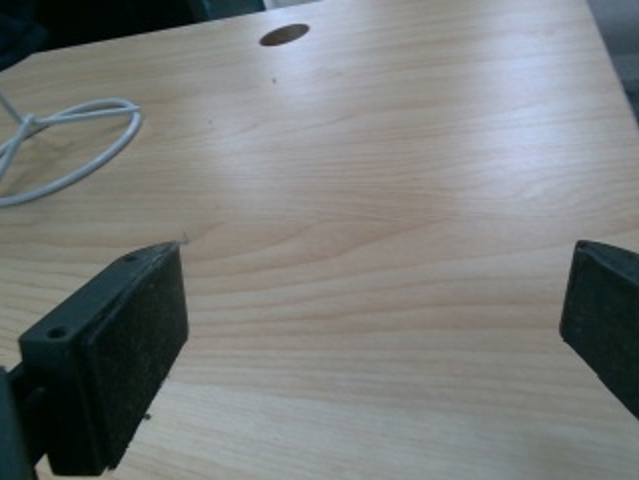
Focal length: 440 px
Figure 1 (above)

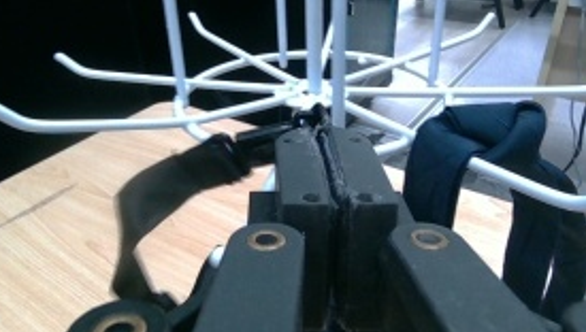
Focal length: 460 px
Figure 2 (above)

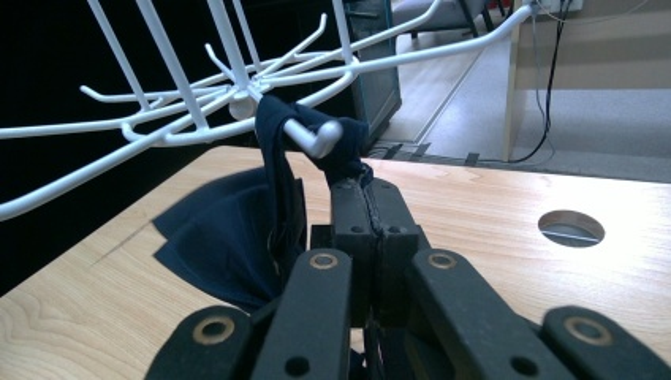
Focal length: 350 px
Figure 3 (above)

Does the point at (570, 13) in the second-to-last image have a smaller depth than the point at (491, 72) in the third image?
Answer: yes
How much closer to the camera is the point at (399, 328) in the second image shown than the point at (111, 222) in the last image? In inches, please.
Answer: 16.1
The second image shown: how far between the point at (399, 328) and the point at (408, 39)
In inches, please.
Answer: 112.5
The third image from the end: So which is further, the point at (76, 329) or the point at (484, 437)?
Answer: point at (484, 437)
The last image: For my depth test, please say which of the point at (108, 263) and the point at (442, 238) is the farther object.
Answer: point at (108, 263)
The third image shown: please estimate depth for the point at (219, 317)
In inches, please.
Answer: 2.3
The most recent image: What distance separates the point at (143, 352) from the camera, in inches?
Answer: 11.5
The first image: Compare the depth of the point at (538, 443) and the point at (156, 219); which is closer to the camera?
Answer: point at (538, 443)
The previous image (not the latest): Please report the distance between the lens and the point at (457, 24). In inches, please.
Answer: 116.9
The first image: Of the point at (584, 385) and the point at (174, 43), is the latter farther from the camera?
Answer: yes
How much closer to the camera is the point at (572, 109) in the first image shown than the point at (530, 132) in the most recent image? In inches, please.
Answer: 55.1
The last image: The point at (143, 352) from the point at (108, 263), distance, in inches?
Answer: 6.5
